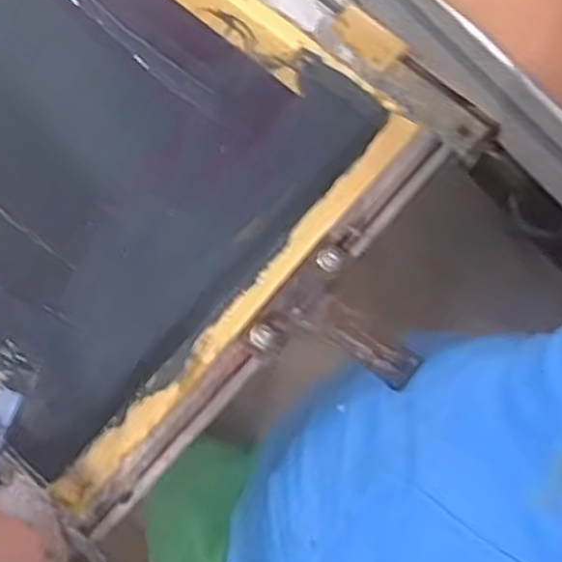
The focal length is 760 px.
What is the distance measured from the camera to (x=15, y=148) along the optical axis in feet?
1.63

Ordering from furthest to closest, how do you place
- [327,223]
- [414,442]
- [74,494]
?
[327,223] → [74,494] → [414,442]

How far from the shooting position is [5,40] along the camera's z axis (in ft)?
1.67

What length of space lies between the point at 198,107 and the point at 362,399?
0.22m

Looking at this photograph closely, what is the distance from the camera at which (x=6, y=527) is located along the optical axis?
377mm

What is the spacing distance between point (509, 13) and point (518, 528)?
293 millimetres

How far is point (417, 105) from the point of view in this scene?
0.51 meters

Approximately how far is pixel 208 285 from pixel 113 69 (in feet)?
0.56

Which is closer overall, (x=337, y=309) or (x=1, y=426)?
(x=1, y=426)

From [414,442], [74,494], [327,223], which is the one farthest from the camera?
[327,223]

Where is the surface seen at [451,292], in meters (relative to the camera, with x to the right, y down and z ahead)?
(0.268, 0.013, 1.337)

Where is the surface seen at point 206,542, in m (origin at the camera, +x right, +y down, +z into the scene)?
(-0.063, 0.207, 0.630)

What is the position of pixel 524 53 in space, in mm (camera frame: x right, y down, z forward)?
(138, -133, 468)

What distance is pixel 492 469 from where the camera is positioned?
32.8 cm

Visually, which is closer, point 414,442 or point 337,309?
point 414,442

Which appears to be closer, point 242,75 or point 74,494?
point 74,494

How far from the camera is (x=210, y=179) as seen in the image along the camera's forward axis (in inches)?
19.80

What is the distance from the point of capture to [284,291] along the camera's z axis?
1.517 feet

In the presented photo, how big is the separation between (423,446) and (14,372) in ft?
0.67

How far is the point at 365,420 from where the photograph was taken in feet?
1.44

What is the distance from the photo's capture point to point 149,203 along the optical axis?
1.631ft

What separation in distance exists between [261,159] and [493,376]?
20.8 cm

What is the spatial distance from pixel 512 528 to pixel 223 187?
275 millimetres
